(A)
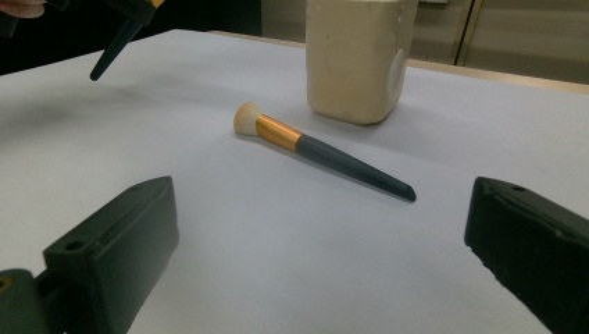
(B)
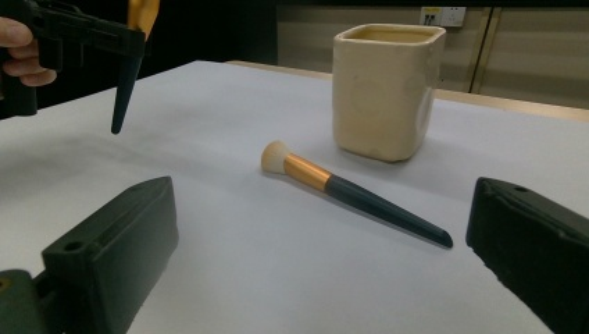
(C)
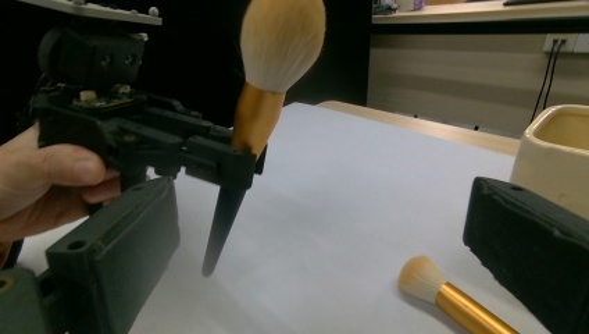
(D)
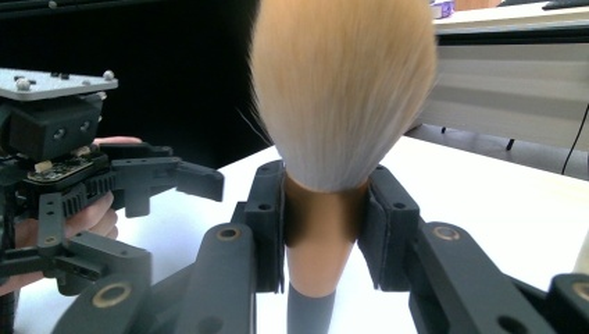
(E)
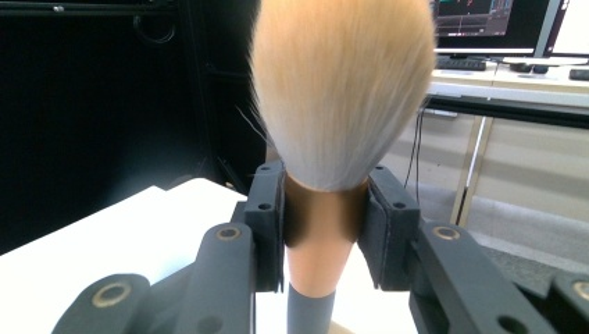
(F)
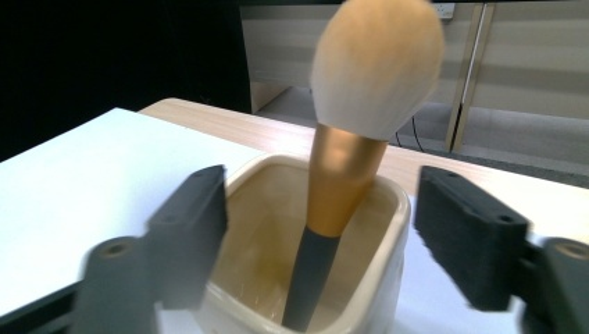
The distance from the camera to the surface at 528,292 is 7 cm.
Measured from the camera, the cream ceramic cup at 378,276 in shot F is 10 cm away.
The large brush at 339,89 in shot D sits 6 cm from the camera.
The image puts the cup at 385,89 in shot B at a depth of 24 cm.
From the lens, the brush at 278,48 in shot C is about 14 cm away.
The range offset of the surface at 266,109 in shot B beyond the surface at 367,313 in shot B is 25 cm.
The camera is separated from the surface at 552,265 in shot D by 25 cm.
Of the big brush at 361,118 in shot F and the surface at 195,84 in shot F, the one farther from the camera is the surface at 195,84 in shot F.
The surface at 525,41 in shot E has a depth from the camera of 129 cm.
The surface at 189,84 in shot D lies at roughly 125 cm from the camera.
